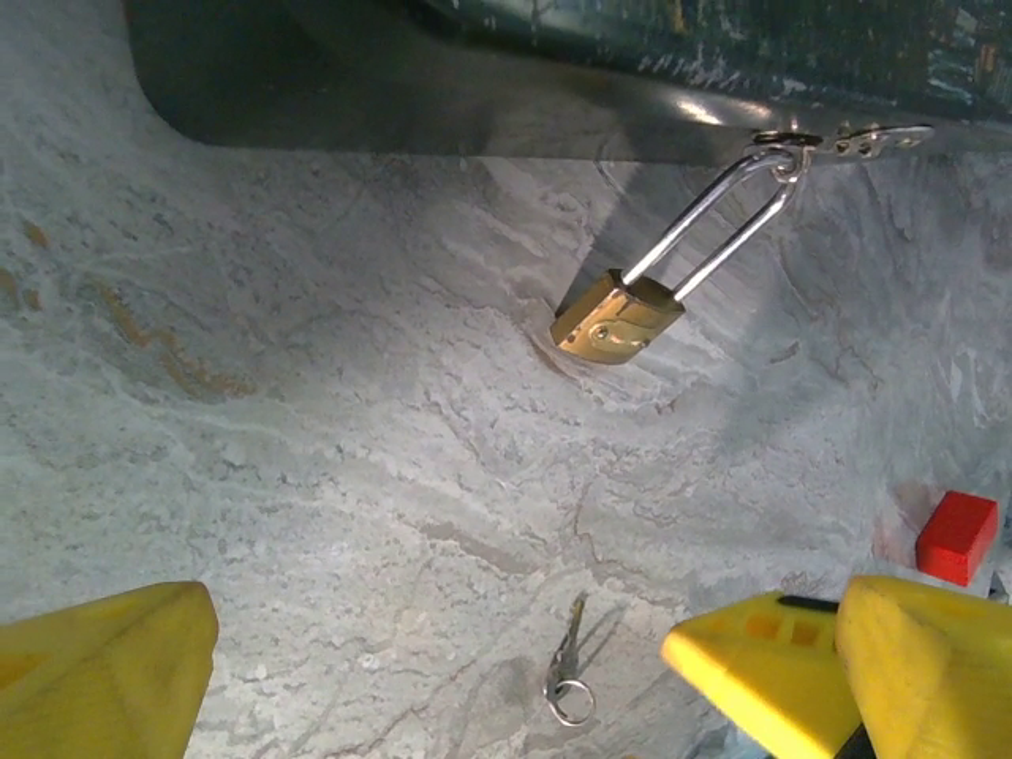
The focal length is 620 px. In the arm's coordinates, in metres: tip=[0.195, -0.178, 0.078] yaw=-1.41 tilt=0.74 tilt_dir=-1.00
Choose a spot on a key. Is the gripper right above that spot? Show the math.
Key: pixel (565, 671)
Where the gripper would land: (334, 493)
Offset right in the image ≈ 0.077 m
Offset up in the image ≈ -0.081 m
Image right, in the arm's axes = (cos(yaw), sin(yaw)) = (cos(-1.41), sin(-1.41)) = (0.160, -0.987)
Image up, in the arm's axes = (-sin(yaw), cos(yaw)) = (0.987, 0.160)
Move = offset right · image right + offset up · image up = 0.077 · (0.160, -0.987) + (-0.081) · (0.987, 0.160) = (-0.068, -0.089) m
Target = tip + move = (0.195, -0.178) + (-0.068, -0.089) = (0.127, -0.267) m
Distance to move = √((-0.068)² + (-0.089)²) = 0.112 m
Lined up (within 0.02 m)? 0.112 ≥ 0.02, so no
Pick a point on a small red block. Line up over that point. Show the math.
Small red block: pixel (957, 535)
Where the gripper would land: (334, 493)
Offset right in the image ≈ 0.422 m
Offset up in the image ≈ -0.124 m
Image right, in the arm's axes = (cos(yaw), sin(yaw)) = (cos(-1.41), sin(-1.41)) = (0.160, -0.987)
Image up, in the arm's axes = (-sin(yaw), cos(yaw)) = (0.987, 0.160)
Move = offset right · image right + offset up · image up = 0.422 · (0.160, -0.987) + (-0.124) · (0.987, 0.160) = (-0.055, -0.436) m
Target = tip + move = (0.195, -0.178) + (-0.055, -0.436) = (0.140, -0.614) m
Distance to move = √((-0.055)² + (-0.436)²) = 0.439 m
Lined up before the move (within 0.02 m)? 0.439 ≥ 0.02, so no
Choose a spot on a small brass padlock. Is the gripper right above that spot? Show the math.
Small brass padlock: pixel (620, 315)
Where the gripper would land: (334, 493)
Offset right in the image ≈ 0.071 m
Offset up in the image ≈ 0.039 m
Image right, in the arm's axes = (cos(yaw), sin(yaw)) = (cos(-1.41), sin(-1.41)) = (0.160, -0.987)
Image up, in the arm's axes = (-sin(yaw), cos(yaw)) = (0.987, 0.160)
Move = offset right · image right + offset up · image up = 0.071 · (0.160, -0.987) + 0.039 · (0.987, 0.160) = (0.050, -0.064) m
Target = tip + move = (0.195, -0.178) + (0.050, -0.064) = (0.245, -0.242) m
Distance to move = √(0.050² + (-0.064)²) = 0.081 m
Lined up (within 0.02 m)? 0.081 ≥ 0.02, so no
